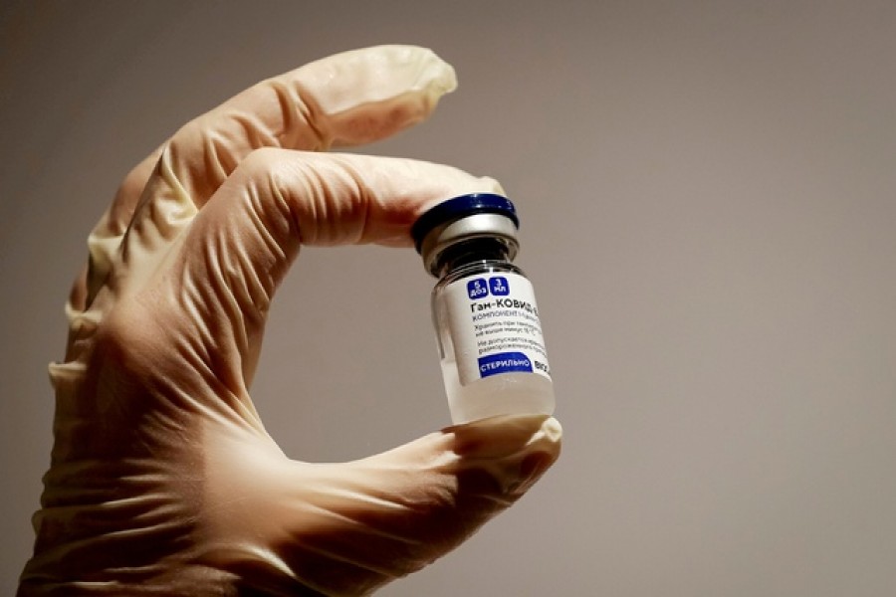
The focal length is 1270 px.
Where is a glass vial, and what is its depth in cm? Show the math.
Location: (483, 310)
Edges: (459, 197), (505, 414)
Span in the image = sqrt((505 - 459)^2 + (414 - 197)^2) = 222 px
True span: about 4.1 cm
Distance from the camera = focal length * true span / span in the image = 1270 * 4.1 / 222 = 23.5 cm
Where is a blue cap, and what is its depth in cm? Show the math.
Location: (462, 212)
Edges: (411, 226), (510, 200)
Span in the image = sqrt((510 - 411)^2 + (226 - 200)^2) = 102 px
True span: about 2.0 cm
Distance from the camera = focal length * true span / span in the image = 1270 * 2.0 / 102 = 24.9 cm
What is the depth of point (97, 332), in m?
0.254
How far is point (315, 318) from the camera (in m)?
0.356
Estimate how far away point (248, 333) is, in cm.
25.8
